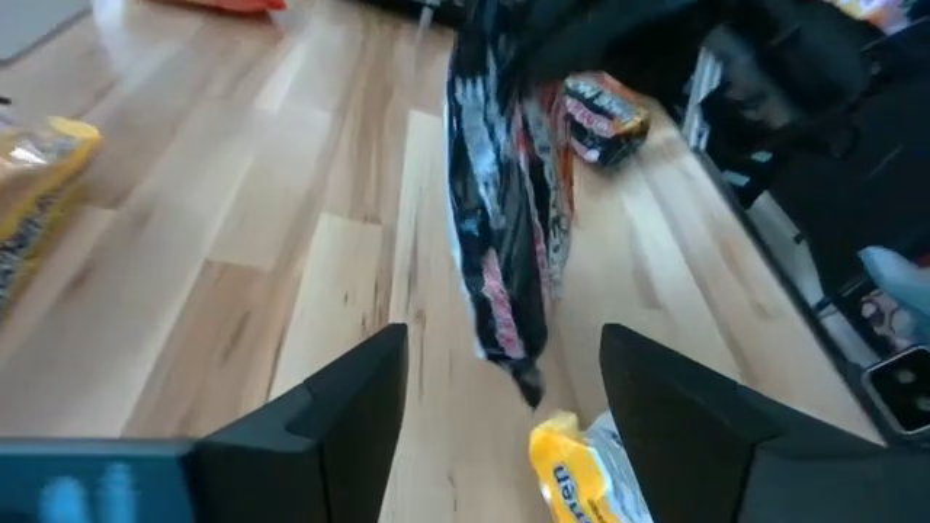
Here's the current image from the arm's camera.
What left-right and up-down translation of the end effector aligns it with the packet at column 589, row 485, leaving depth alone, in meters? Answer: Needs 0.033 m right and 0.075 m down to point at the packet at column 589, row 485.
If we only count the gripper's forward direction, how far is the packet at column 589, row 485 from the fingertips, in meters? Answer: Estimated 0.033 m.
